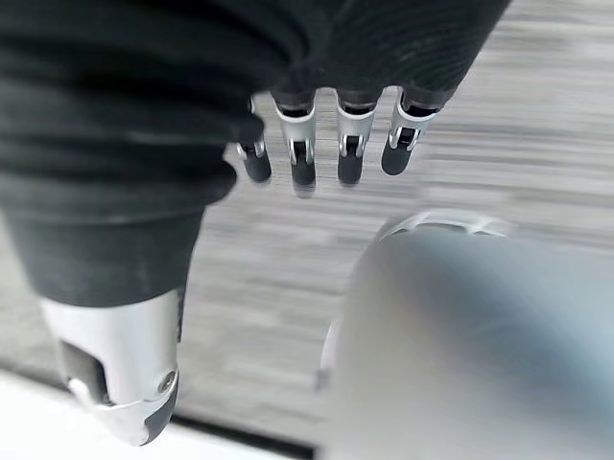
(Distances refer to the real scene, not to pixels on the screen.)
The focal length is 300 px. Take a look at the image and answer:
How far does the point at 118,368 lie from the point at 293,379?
0.634 meters

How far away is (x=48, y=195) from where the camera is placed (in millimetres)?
50

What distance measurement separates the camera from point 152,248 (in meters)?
0.061

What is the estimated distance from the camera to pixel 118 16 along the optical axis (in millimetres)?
42

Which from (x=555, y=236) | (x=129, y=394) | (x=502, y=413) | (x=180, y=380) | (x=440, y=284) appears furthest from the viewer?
(x=180, y=380)

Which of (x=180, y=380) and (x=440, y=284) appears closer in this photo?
(x=440, y=284)

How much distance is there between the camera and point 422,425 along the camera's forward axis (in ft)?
0.463

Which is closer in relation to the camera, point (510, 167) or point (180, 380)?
point (510, 167)

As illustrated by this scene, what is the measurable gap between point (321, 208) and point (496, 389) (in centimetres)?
51.3

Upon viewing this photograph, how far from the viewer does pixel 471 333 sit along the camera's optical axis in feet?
0.520

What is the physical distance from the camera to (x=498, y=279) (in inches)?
6.75

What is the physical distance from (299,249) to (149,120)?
0.598 metres

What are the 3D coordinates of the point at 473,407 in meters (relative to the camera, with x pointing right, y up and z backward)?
(0.085, -0.077, -0.142)

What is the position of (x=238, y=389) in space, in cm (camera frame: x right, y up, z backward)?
(-11.8, -32.4, -67.6)

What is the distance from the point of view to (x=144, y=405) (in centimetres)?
8.4

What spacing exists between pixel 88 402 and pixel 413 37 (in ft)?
0.391

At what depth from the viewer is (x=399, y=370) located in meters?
0.155

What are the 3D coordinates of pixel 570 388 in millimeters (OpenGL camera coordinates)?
(131, -68, -141)

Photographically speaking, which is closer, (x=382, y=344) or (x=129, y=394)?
(x=129, y=394)

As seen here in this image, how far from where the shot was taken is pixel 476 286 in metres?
0.170

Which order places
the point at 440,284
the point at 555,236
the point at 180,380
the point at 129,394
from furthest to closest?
the point at 180,380 > the point at 555,236 > the point at 440,284 > the point at 129,394

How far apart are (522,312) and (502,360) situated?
3.0 cm

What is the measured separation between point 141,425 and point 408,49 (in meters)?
0.123
